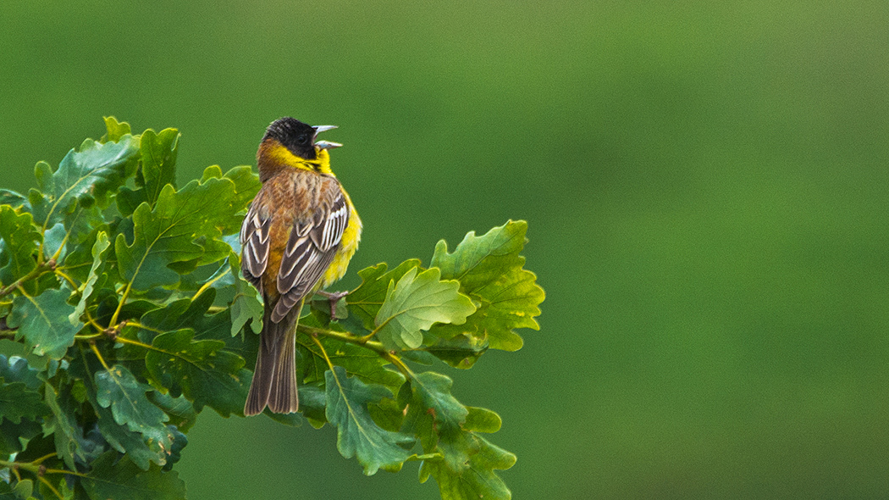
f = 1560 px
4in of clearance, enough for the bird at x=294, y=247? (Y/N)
Y
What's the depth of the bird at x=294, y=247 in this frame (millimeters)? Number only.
813
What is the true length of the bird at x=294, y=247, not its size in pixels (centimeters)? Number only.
15.3
